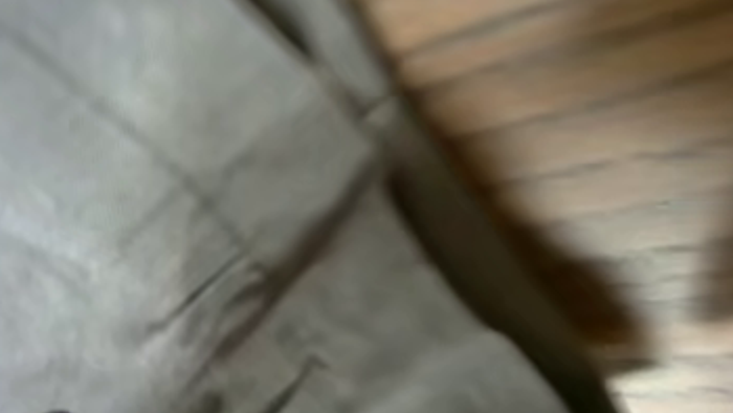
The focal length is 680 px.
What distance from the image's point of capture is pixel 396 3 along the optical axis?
0.10 m

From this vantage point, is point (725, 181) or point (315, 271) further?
point (315, 271)

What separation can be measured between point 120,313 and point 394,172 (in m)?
0.07

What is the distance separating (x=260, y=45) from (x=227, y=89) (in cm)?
1.0

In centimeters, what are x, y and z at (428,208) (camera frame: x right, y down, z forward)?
(1.1, 0.0, 11.5)

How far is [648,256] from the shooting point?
0.11 meters

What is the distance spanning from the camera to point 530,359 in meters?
0.12

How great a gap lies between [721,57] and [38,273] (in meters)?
0.14

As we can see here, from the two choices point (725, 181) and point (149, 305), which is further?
point (149, 305)

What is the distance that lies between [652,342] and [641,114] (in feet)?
0.13

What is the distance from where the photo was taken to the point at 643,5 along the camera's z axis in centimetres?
9.0

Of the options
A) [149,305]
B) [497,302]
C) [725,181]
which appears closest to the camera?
[725,181]

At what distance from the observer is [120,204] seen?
132mm

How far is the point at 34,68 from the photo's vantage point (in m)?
0.13

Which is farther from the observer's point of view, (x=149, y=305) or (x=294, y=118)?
(x=149, y=305)

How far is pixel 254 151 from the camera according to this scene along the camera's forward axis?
0.391ft

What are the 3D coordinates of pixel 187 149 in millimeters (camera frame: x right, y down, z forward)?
(-32, -10, 123)

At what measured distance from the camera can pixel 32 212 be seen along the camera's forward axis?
0.14 metres

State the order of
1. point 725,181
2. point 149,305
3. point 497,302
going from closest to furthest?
point 725,181 < point 497,302 < point 149,305

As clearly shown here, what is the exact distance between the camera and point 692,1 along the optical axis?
0.09 meters

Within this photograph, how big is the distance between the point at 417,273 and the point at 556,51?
4.6cm

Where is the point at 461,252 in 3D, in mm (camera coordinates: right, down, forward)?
(17, 8, 116)

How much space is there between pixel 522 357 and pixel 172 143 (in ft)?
0.24
